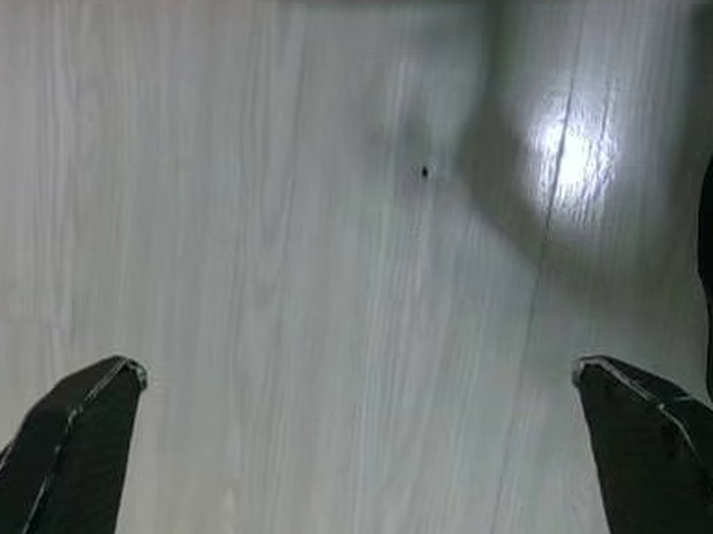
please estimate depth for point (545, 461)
0.572 m
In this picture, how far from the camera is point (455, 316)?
0.564 m
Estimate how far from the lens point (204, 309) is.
0.599 m
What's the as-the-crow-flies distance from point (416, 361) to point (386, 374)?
0.025 m
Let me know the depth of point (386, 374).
0.583 m
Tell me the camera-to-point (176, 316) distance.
0.604 m
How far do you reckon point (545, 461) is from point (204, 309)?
0.288 m
